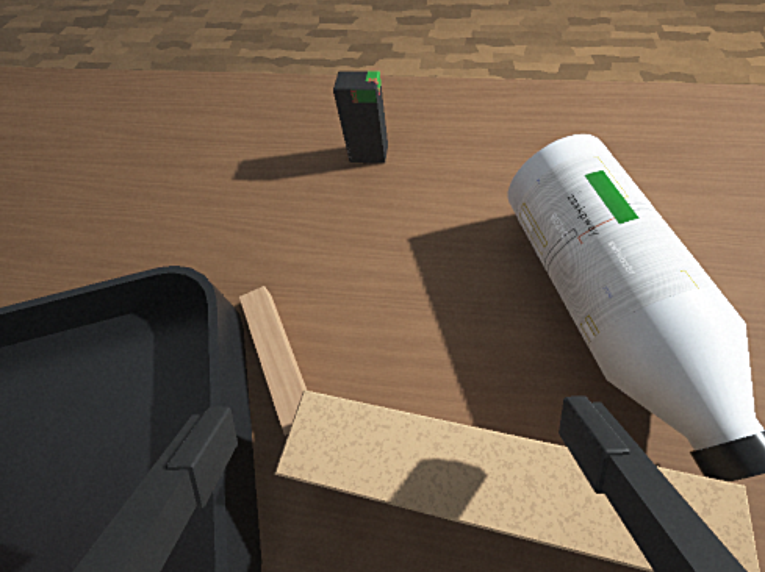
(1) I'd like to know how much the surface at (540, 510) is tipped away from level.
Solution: 0 degrees
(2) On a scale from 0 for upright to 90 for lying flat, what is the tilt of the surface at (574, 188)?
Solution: 64 degrees
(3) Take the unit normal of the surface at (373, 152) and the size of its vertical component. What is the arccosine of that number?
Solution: 90 degrees
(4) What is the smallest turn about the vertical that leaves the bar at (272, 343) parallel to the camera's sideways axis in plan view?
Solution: 65 degrees
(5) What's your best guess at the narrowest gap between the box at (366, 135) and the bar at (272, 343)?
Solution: 12.4 centimeters
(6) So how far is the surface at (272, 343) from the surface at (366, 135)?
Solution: 16.1 centimeters
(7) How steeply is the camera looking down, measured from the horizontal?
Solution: 59 degrees
